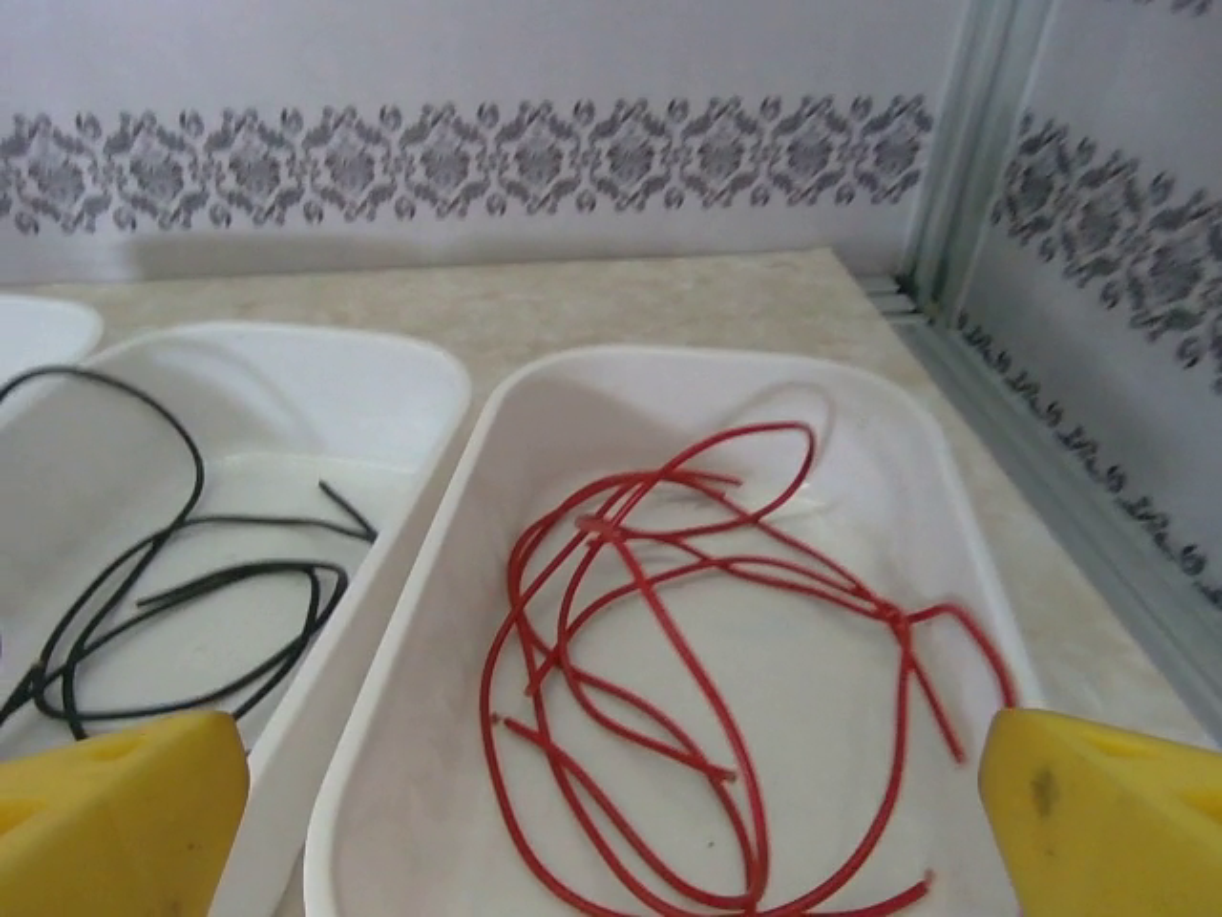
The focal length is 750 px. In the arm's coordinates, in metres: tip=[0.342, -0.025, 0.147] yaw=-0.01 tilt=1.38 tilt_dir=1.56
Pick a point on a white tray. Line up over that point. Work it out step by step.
White tray: pixel (405, 839)
Going straight down, the gripper lands: below the picture
Offset right in the picture ≈ -0.055 m
Offset up in the picture ≈ 0.043 m
Picture right, in the arm's axes = (cos(yaw), sin(yaw)) = (cos(-0.01), sin(-0.01)) = (1.000, -0.010)
Picture up, in the arm's axes = (-sin(yaw), cos(yaw)) = (0.010, 1.000)
Move = offset right * picture right + offset up * picture up = -0.055 * (1.000, -0.010) + 0.043 * (0.010, 1.000) = (-0.055, 0.044) m
Target = tip + move = (0.342, -0.025) + (-0.055, 0.044) = (0.287, 0.019) m
Length of the move = sqrt((-0.055)^2 + 0.044^2) = 0.070 m
Lined up already (within 0.02 m)? 0.070 >= 0.02, so no
